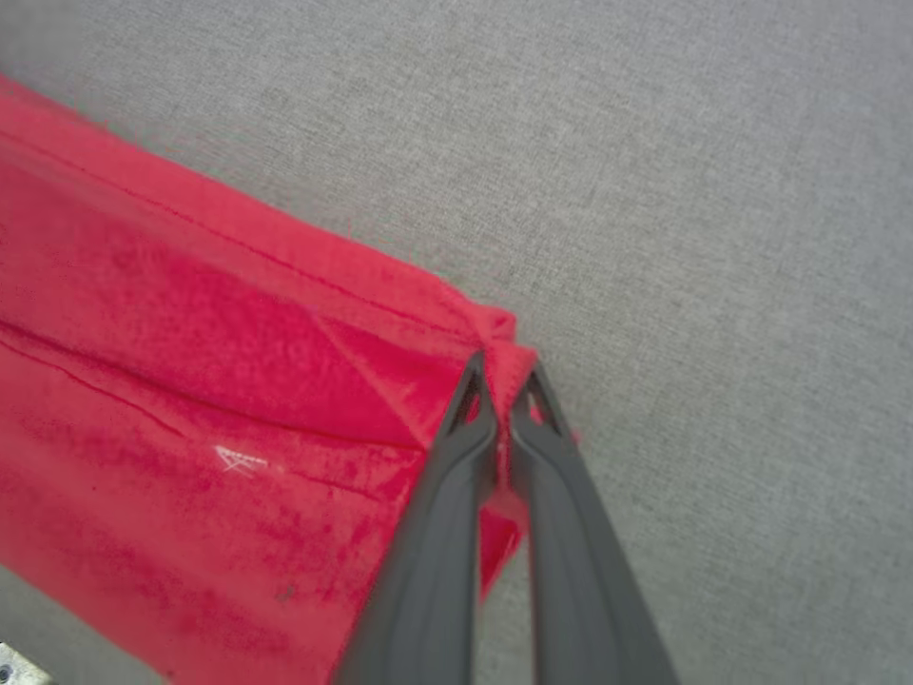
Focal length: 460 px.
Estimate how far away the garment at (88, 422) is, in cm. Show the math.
True size ~ 16.1 cm
Opposite edges: (13, 569), (212, 182)
Size in the image = sqrt((212 - 13)**2 + (569 - 182)**2) = 435 px
Depth = focal length * true size / size in the image = 460 * 16.1 / 435 = 17.0 cm
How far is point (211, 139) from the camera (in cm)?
18.4
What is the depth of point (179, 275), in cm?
17.0
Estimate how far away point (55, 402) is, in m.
0.165
